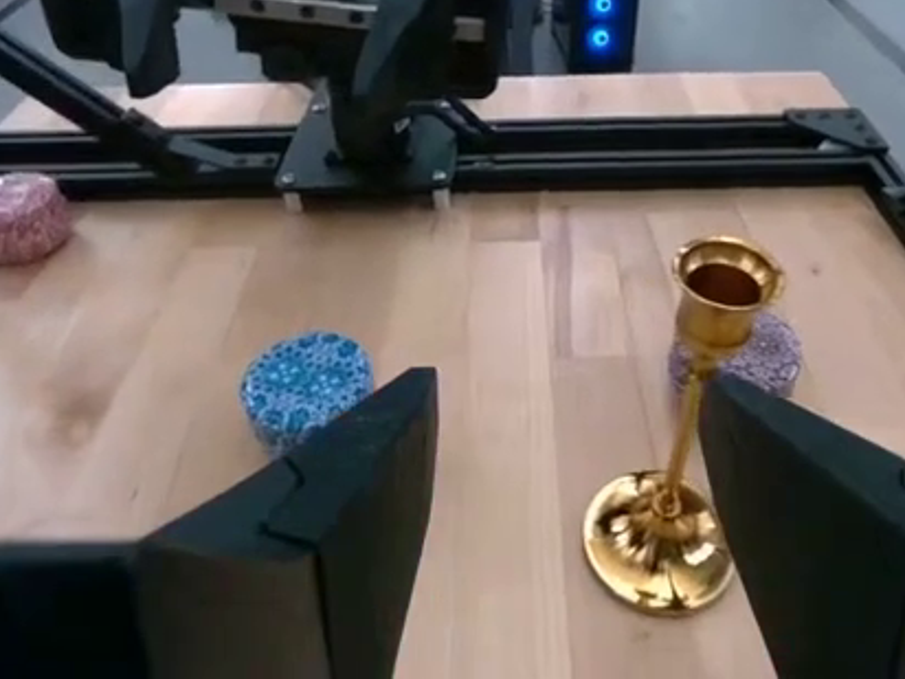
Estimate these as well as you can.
Operator: If the mauve-grey patterned candle were pushed to the left in the image, would it end up nearer the photo's centre?
Robot: yes
Operator: If the goal is to get the mauve-grey patterned candle farther from the photo's vertical midline, should I tap its right or left side?
Robot: left
